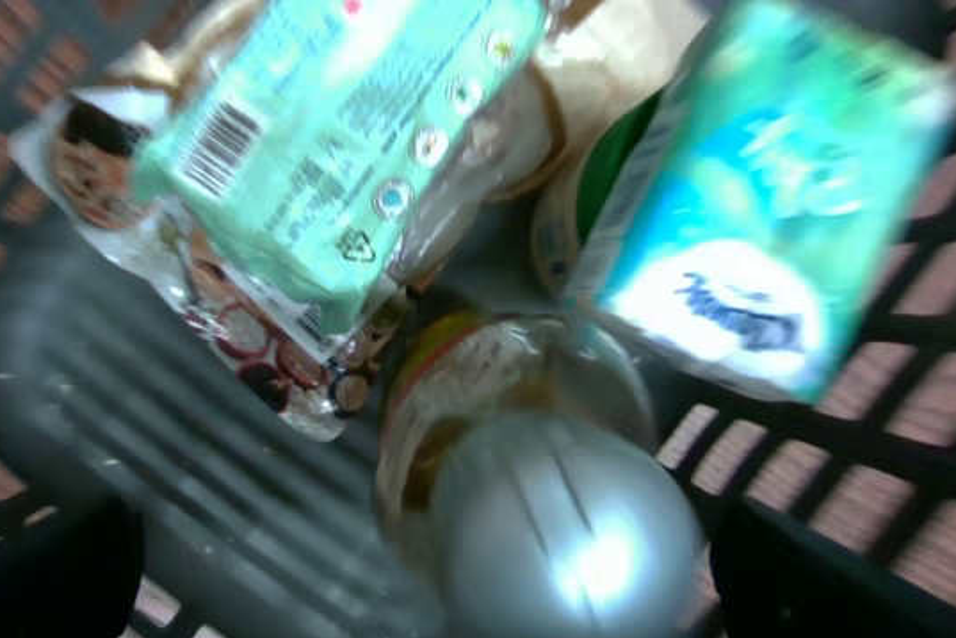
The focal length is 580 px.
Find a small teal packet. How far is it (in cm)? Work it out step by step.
Pixel: (301, 154)
Edge pixels: (246, 42), (439, 169)
Apparent size = √((439 - 246)² + (169 - 42)²) = 231 px
True size ≈ 6.5 cm
Depth = focal length × true size / apparent size = 580 × 6.5 / 231 = 16.3 cm
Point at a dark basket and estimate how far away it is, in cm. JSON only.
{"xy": [36, 398], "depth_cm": 22.1}
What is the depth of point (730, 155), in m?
0.116
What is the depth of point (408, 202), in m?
0.169
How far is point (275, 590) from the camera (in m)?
0.229
